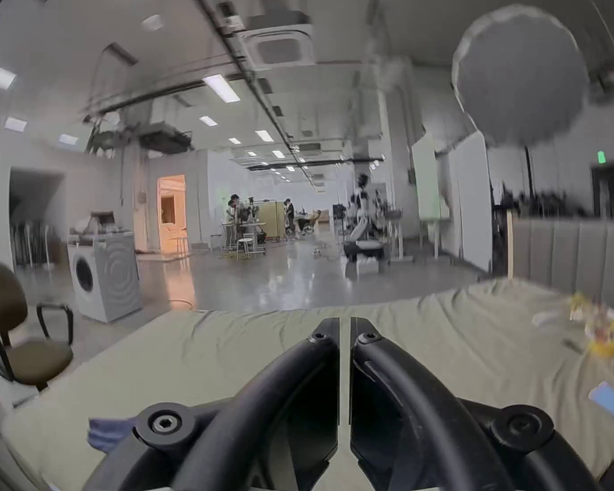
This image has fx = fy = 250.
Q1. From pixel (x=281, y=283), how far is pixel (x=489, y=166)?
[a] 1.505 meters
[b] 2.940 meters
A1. b

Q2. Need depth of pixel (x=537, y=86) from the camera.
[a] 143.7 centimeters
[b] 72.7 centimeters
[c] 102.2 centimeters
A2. b

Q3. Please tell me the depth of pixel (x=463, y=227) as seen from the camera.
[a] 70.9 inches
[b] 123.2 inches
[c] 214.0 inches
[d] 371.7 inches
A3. b

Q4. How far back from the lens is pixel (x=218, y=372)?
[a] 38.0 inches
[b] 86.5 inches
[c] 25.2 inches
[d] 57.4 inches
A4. c

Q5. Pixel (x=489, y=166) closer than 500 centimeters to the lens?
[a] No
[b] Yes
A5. b

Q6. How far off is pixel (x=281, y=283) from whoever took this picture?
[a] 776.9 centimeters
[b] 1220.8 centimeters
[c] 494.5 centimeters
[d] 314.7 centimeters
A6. d

